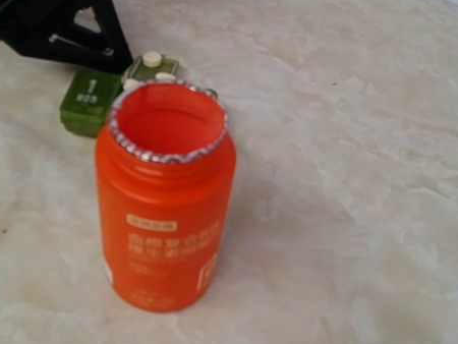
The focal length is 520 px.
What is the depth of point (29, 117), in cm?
31.0
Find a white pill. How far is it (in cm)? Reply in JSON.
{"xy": [153, 58], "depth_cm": 34.1}
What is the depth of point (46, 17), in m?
0.276
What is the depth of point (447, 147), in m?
0.342
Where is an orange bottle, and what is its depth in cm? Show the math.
Position in the image: (165, 122)
Opposite edges: (99, 196), (229, 196)
Size in the image = 229 - 99 = 130 px
Physical size ≈ 4.8 cm
Depth = focal length · physical size / size in the image = 520 · 4.8 / 130 = 19.2 cm
